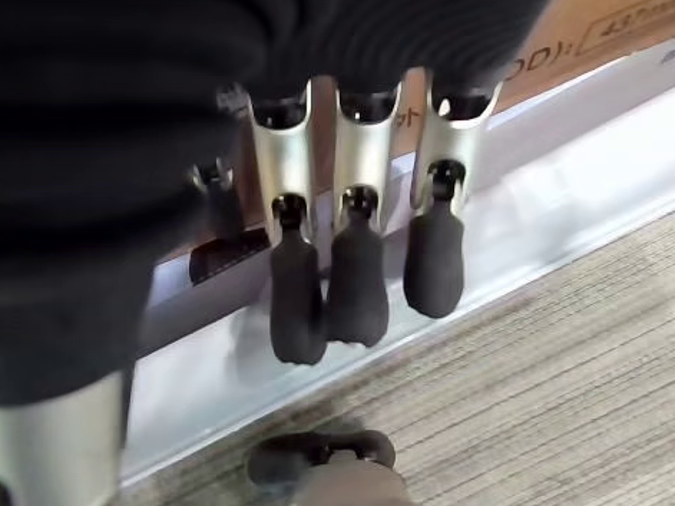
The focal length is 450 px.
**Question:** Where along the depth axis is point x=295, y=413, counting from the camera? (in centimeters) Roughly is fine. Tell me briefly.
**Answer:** The camera is separated from point x=295, y=413 by 59cm.

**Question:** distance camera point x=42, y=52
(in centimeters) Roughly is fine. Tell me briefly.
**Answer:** From the lens, point x=42, y=52 is about 5cm away.

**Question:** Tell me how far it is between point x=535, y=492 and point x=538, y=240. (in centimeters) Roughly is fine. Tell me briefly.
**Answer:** The actual distance between point x=535, y=492 and point x=538, y=240 is close to 53cm.

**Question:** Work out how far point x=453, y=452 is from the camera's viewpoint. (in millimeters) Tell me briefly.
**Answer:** The distance between the lens and point x=453, y=452 is 563mm.

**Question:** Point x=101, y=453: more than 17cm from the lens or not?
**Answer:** No.

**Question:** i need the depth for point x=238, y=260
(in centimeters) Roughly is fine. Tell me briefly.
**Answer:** Seen from the camera, point x=238, y=260 lies at a depth of 14cm.

